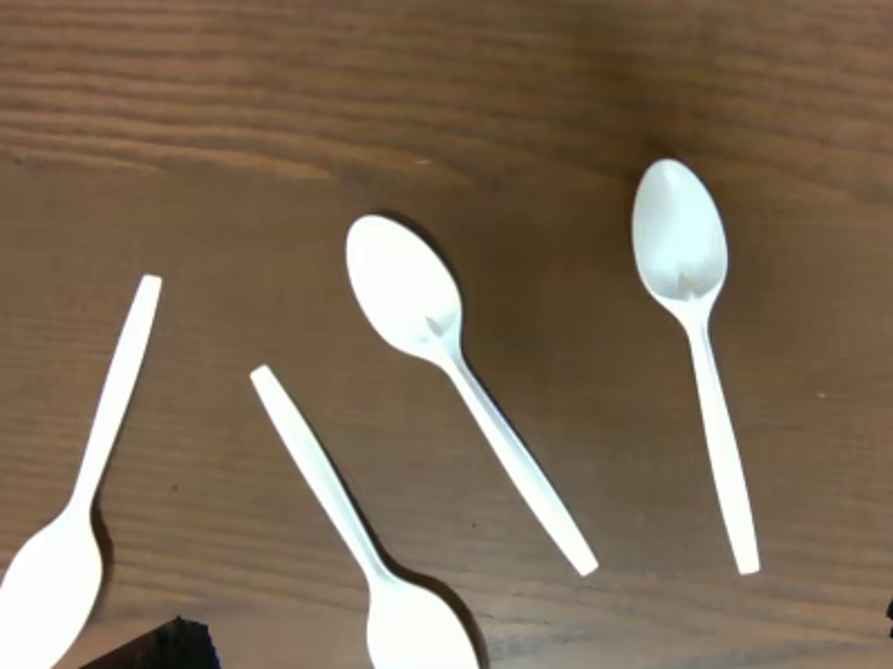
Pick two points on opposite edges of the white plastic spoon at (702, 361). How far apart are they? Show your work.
Actual size: about 17.1 cm
Edge pixels: (662, 160), (745, 574)
Apparent size = sqrt((745 - 662)^2 + (574 - 160)^2) = 422 px
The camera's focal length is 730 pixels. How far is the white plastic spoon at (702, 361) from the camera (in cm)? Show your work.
Depth = focal length * actual size / apparent size = 730 * 17.1 / 422 = 29.6 cm
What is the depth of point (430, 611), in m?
0.292
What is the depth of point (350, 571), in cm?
29.6
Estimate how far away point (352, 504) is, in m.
0.299
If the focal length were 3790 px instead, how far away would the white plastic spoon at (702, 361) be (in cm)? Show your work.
Depth = focal length * actual size / apparent size = 3790 * 17.1 / 422 = 153.6 cm
